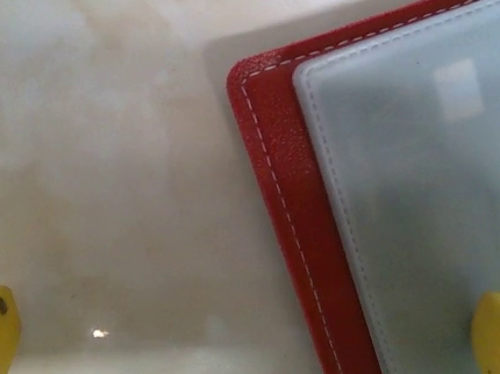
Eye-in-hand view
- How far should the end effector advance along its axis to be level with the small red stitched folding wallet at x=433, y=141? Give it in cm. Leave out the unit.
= 1.6
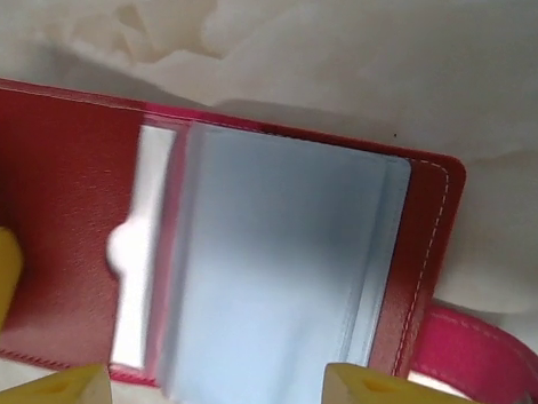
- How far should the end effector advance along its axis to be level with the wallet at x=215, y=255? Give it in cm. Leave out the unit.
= 5.3
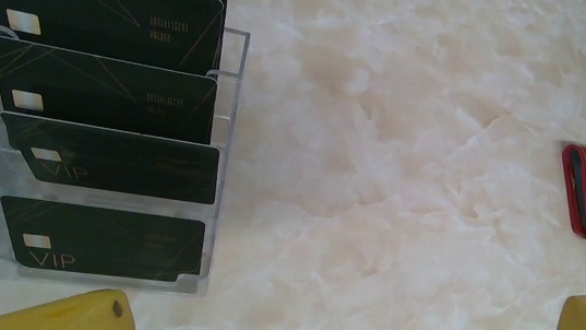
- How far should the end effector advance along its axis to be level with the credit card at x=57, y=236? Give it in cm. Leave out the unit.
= 9.0
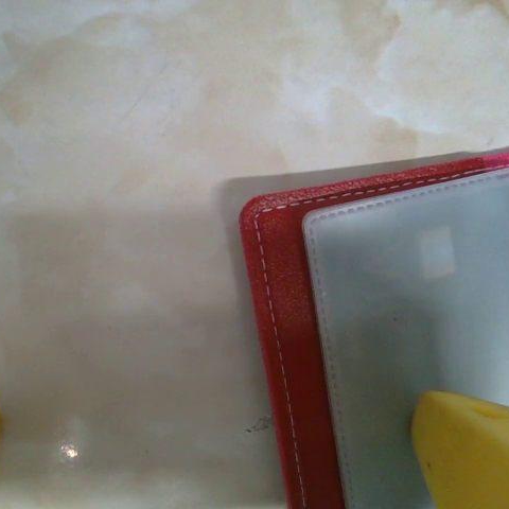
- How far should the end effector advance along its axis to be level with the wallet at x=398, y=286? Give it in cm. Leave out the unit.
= 1.2
